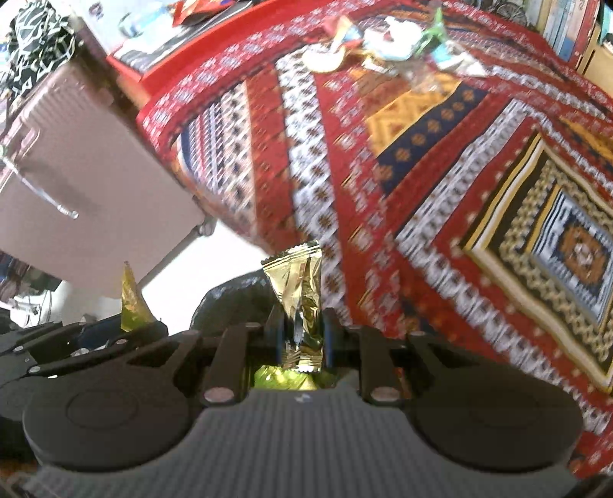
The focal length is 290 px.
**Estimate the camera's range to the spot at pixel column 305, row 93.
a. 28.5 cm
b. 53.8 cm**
a

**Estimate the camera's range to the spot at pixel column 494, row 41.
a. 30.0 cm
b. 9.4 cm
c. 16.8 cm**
a

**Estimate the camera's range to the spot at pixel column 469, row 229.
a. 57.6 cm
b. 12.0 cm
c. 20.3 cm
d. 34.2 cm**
c

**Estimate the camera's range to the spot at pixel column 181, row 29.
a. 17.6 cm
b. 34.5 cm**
b

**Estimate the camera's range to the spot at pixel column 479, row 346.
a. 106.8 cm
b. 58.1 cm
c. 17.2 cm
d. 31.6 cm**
c

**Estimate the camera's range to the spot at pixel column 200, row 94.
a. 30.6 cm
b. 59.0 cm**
a

